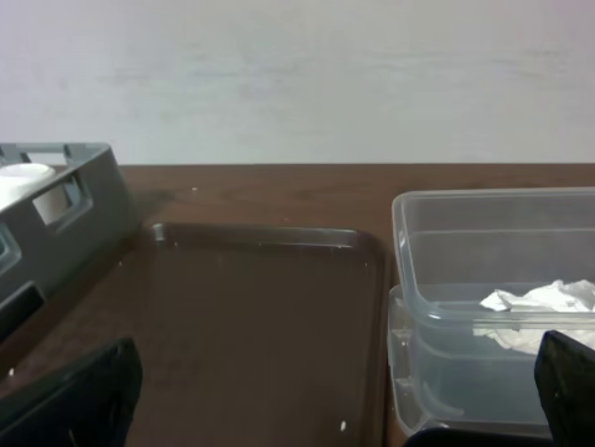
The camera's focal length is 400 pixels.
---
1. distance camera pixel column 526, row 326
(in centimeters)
About 19cm.
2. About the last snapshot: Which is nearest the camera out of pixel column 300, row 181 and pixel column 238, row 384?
Pixel column 238, row 384.
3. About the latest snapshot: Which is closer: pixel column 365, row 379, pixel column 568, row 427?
Pixel column 568, row 427.
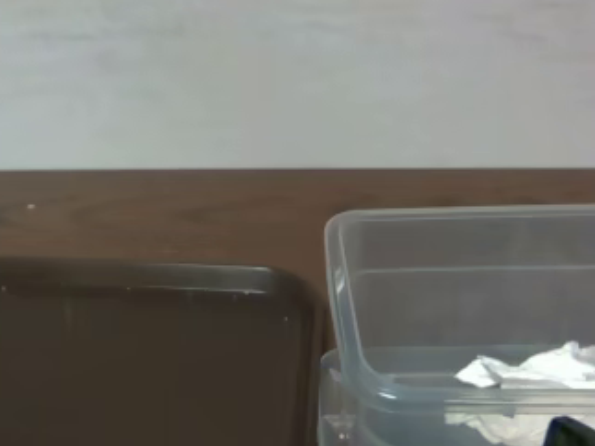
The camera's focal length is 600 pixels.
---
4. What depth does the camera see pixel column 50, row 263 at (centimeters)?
About 44cm.
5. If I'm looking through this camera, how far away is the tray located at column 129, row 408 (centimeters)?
About 32cm.
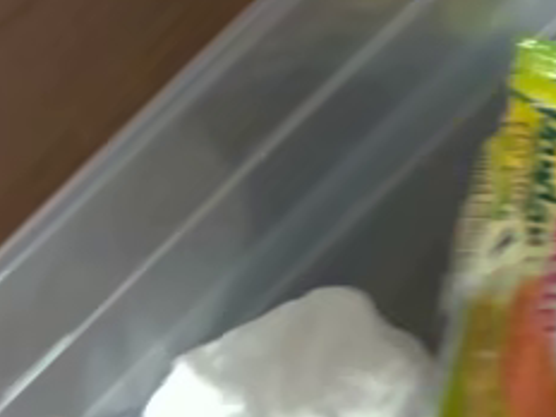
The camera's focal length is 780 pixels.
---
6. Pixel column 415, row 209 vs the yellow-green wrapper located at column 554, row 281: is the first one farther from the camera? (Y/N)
Y.
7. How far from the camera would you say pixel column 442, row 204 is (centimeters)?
About 23cm.
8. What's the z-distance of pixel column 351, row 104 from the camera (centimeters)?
About 20cm.
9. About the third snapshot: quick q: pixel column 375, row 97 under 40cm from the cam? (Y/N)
Y.
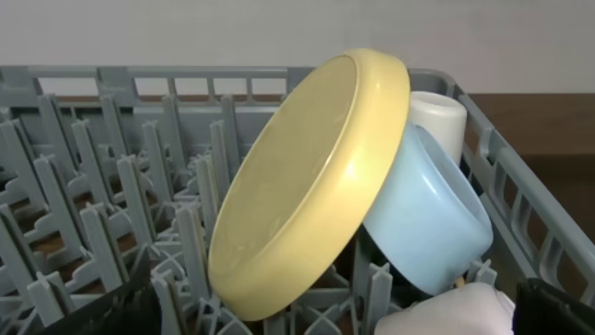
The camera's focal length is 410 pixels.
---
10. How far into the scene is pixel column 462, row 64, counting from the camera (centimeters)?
About 60cm.
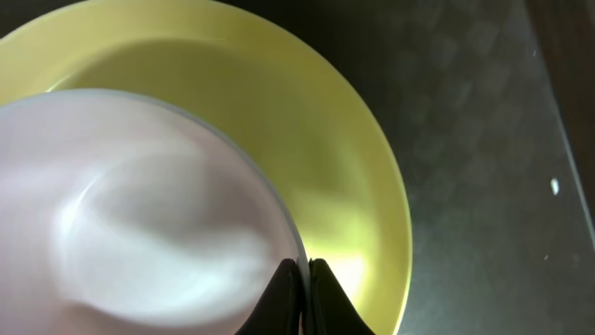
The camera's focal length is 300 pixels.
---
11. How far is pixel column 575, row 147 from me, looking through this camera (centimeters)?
About 13cm.
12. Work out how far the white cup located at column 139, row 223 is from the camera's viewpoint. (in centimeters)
About 13cm.
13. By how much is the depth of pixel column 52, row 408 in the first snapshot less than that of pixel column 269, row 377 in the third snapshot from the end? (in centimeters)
12cm.
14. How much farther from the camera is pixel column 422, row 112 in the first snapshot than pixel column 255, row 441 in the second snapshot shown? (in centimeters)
25cm.
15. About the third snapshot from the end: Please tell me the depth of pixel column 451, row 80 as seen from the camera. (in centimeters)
About 23cm.
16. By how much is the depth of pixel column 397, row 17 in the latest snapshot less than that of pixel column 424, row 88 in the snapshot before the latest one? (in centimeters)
29cm.
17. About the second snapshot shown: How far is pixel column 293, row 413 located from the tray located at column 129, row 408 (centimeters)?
About 9cm.
